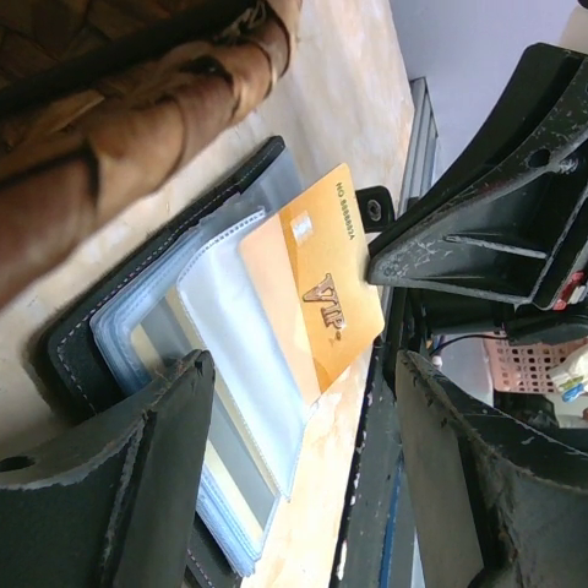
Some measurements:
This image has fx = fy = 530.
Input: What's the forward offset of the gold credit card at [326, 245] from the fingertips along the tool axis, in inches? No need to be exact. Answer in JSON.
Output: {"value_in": 2}
